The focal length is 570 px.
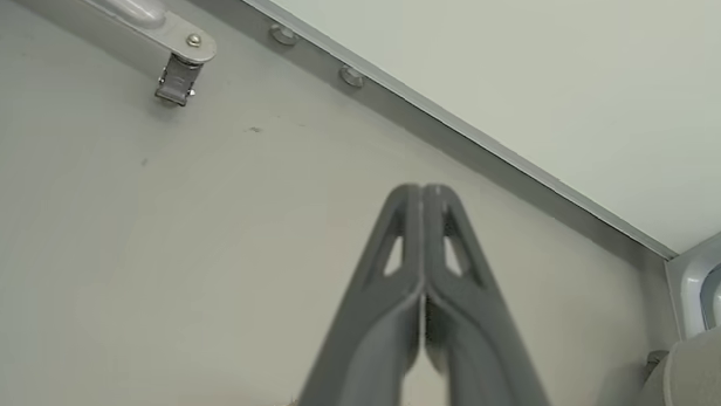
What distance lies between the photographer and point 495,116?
787 millimetres

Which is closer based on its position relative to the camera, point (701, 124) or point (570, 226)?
point (701, 124)

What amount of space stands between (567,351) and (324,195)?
1.309 ft

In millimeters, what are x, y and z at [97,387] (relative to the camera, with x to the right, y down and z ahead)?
(-222, 157, 495)

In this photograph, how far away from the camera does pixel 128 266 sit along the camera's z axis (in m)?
0.568

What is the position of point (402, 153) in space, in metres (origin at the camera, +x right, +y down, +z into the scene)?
(0.063, -0.073, 0.851)

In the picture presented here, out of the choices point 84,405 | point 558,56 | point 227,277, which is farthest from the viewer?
point 558,56

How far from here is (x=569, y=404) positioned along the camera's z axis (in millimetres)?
722

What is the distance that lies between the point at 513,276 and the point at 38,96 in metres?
0.628

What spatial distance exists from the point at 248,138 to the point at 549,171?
431 millimetres

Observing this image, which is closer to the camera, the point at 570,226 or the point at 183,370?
the point at 183,370

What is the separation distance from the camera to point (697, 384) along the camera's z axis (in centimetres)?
60.7

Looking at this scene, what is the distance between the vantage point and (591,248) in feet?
3.092

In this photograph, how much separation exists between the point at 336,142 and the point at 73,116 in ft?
1.054

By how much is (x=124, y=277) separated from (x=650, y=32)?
2.071 feet

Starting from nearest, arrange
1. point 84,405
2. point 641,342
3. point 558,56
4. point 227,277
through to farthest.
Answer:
point 84,405 < point 227,277 < point 558,56 < point 641,342

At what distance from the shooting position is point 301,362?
0.591 m

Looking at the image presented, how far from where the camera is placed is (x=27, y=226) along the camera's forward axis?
0.546 meters

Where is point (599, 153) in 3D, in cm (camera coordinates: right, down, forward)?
(33.9, -7.0, 78.5)

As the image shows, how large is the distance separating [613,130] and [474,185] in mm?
224

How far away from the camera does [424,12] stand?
0.706 metres

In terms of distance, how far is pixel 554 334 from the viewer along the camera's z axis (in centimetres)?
78.5

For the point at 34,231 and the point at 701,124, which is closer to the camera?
the point at 34,231
